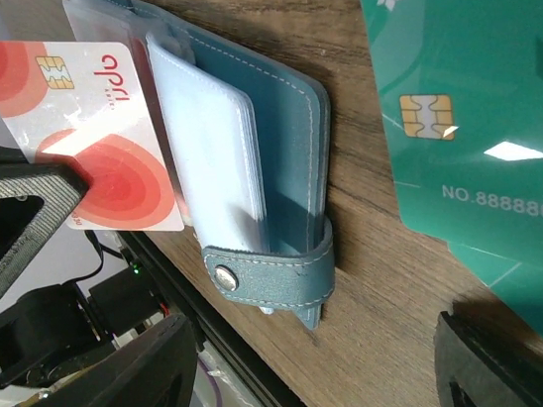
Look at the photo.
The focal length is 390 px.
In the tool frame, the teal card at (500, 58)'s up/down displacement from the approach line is 6.6 cm up.
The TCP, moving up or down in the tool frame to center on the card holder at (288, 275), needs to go 0.7 cm up.
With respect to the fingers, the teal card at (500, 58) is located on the right.
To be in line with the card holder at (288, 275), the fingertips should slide 0.8 cm to the left.
